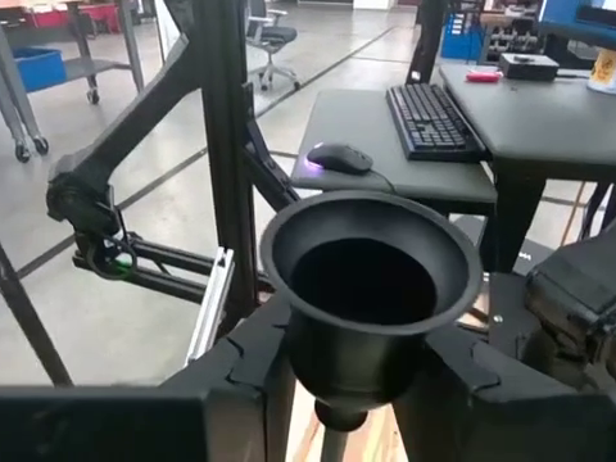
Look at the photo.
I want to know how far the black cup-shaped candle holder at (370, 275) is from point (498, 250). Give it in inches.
30 inches.
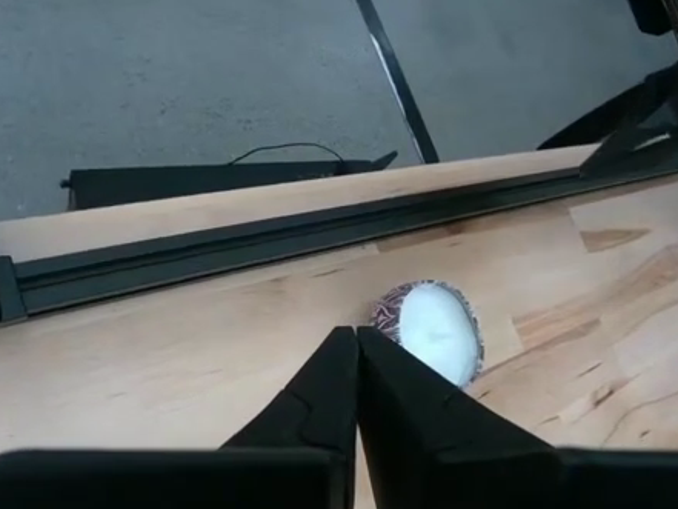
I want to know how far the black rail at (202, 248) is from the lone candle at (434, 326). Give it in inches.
5 inches.
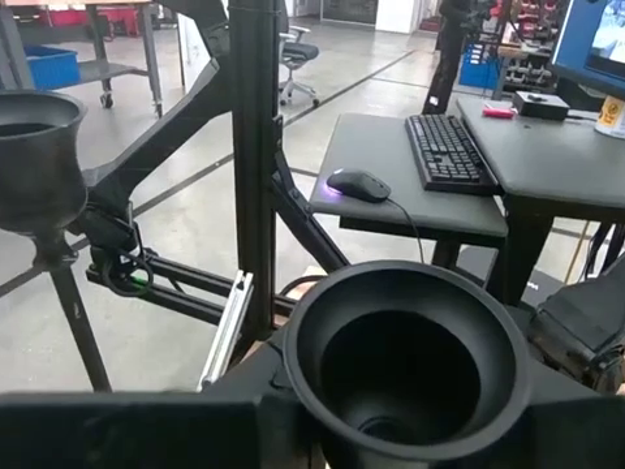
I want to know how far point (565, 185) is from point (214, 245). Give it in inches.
70 inches.
